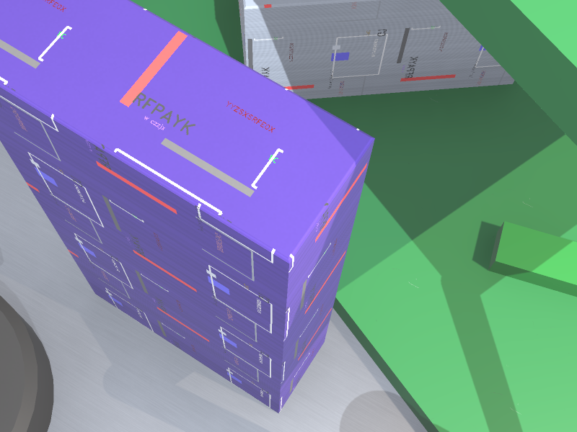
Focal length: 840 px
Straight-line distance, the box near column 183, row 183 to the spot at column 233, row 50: 9.1 in.
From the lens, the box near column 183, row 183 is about 7.4 in away.
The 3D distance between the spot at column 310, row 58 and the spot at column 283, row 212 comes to 7.5 in.
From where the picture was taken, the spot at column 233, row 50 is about 16.0 in away.
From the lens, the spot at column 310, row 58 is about 14.4 in away.
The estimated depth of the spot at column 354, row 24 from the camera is 13.6 in.
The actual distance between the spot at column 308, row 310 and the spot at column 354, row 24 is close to 5.5 in.
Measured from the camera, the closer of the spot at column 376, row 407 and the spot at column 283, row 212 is the spot at column 283, row 212.
